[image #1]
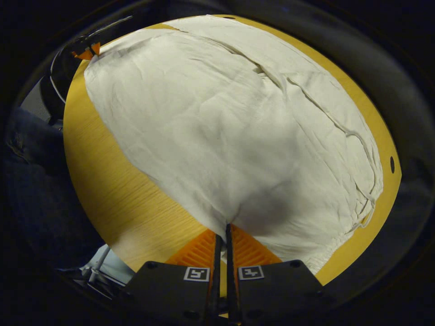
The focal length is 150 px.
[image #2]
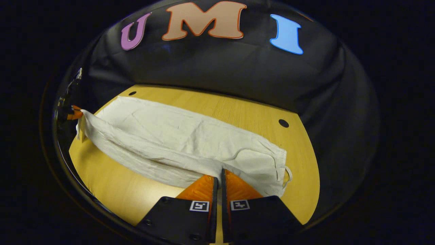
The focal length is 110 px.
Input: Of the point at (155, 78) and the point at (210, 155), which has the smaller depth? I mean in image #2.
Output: The point at (210, 155).
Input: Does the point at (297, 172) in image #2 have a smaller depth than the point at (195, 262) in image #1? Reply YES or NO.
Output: NO.
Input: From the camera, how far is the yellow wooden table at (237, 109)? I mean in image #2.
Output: 17.7 inches.
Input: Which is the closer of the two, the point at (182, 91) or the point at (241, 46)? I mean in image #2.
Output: The point at (241, 46).
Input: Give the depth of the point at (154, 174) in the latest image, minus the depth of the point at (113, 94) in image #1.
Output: 1.4 inches.
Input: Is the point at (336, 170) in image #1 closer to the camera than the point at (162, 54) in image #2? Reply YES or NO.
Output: YES.
